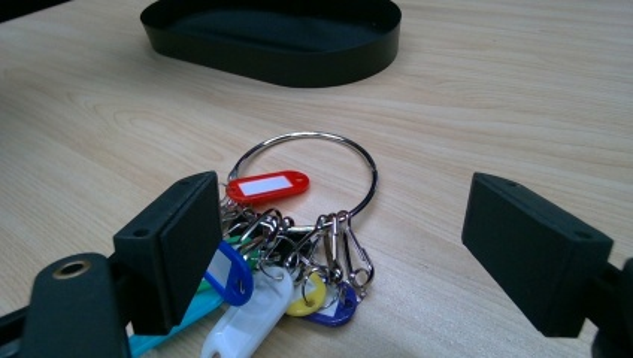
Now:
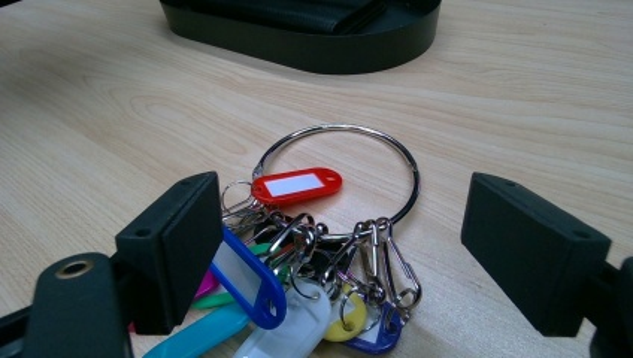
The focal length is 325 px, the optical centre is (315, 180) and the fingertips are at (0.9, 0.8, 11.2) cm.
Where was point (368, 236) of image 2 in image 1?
[329, 227]
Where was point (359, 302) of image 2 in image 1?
[319, 282]
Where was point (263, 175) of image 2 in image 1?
[237, 178]
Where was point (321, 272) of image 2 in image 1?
[286, 257]
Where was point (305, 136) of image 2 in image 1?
[277, 143]
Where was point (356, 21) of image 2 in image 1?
[326, 39]
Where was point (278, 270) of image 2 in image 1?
[247, 256]
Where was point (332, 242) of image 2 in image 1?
[298, 233]
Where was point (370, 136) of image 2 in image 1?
[336, 142]
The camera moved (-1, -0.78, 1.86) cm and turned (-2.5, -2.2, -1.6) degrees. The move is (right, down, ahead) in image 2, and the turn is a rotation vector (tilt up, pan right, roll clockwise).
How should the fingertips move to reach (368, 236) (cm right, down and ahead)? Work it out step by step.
Match in image 1: (329, 227)
Lens distortion: small
Corrected for the turn = (329, 227) rotated by (2.5, 2.2, 1.6) degrees = (340, 213)
Disparity in x = 340 - 368 = -28 px
Pixels from centre = 340 - 315 = 25 px
Depth = (focal length · move right - pixels from centre · move ahead) / disparity = (325 · (-1) - 25 · 1.86) / (-28) = (-325 - 46.5) / (-28) = -371.5 / (-28) = 13.3 cm
Right of the camera = (x - centre x) · depth / focal length = (368 - 315) · 13.3 / 325 = 2.2 cm
Down from the camera = (y - centre y) · depth / focal length = (236 - 180) · 13.3 / 325 = 2.3 cm
Offset = (right, down, depth) - fingertips = (2.2, 2.3, 13.3) - (0.9, 0.8, 11.2) = (1.3, 1.5, 2.1) cm
Would closing now pinch that exact spot? no
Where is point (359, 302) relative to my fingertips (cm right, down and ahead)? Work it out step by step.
Match in image 1: (319, 282)
Lens distortion: small
Corrected for the turn = (319, 282) rotated by (2.5, 2.2, 1.6) degrees = (329, 267)
Disparity in y = 267 - 302 = -35 px
Pixels from centre = 267 - 180 = 87 px
Depth = (focal length · move down - pixels from centre · move ahead) / disparity = (325 · (-0.78) - 87 · 1.86) / (-35) = (-253.5 - 161.82) / (-35) = -415.32 / (-35) = 11.9 cm
Right of the camera = (x - centre x) · depth / focal length = (359 - 315) · 11.9 / 325 = 1.6 cm
Down from the camera = (y - centre y) · depth / focal length = (302 - 180) · 11.9 / 325 = 4.5 cm
Offset = (right, down, depth) - fingertips = (1.6, 4.5, 11.9) - (0.9, 0.8, 11.2) = (0.7, 3.7, 0.7) cm
Would closing now pinch that exact spot? no
